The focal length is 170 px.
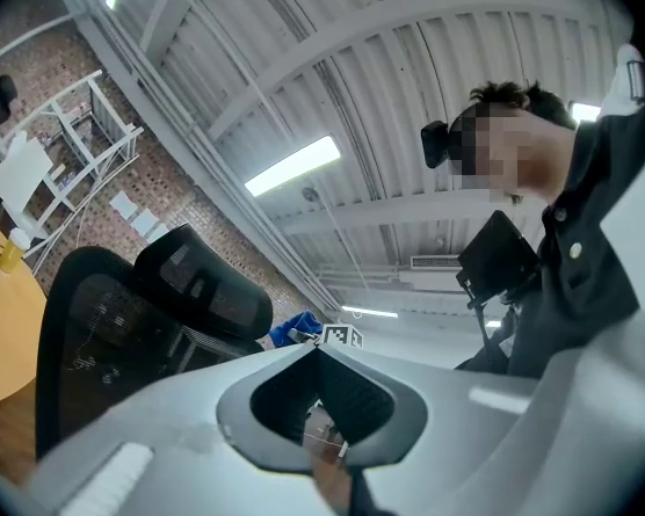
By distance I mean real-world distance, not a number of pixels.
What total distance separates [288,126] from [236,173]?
1197 millimetres

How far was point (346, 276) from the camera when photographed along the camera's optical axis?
10.673 ft

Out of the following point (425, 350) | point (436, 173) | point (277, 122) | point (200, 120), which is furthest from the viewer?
point (425, 350)

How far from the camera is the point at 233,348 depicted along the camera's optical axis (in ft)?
1.22

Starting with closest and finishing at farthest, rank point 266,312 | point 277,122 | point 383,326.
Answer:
point 266,312 < point 277,122 < point 383,326

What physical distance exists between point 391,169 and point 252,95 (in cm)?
158.0

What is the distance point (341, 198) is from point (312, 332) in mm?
2053

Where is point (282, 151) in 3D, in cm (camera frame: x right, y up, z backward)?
(-46.4, 127.7, -185.8)

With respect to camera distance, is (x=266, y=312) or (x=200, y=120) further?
(x=200, y=120)

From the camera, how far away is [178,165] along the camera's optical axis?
174.8 cm

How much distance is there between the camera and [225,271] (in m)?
0.39

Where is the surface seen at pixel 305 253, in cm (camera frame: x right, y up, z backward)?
(-33.1, 9.1, -344.9)

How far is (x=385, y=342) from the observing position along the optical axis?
3.80 meters

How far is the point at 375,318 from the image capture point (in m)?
4.23

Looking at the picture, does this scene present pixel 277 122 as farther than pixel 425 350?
No

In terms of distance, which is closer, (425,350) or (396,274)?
(396,274)

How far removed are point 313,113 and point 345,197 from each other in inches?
41.99

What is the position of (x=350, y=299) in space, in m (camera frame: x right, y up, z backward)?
(0.712, -1.041, -4.305)

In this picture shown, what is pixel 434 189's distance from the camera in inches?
65.05

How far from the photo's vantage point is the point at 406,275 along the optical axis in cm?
245.2

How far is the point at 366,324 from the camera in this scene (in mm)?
4260

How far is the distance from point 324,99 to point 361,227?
165.3 cm

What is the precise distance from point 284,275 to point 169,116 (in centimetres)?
311.9
